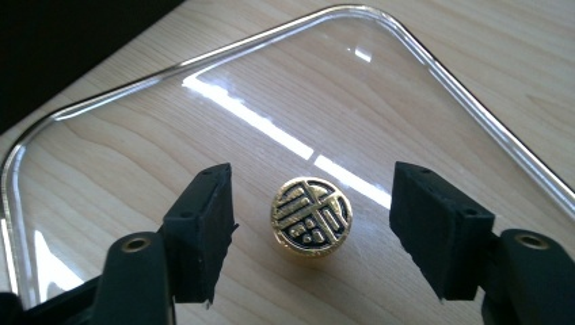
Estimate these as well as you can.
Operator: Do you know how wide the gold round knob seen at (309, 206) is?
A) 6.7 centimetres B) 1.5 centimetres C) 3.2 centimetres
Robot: C
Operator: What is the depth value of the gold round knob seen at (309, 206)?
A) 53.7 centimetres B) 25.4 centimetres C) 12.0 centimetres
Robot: C
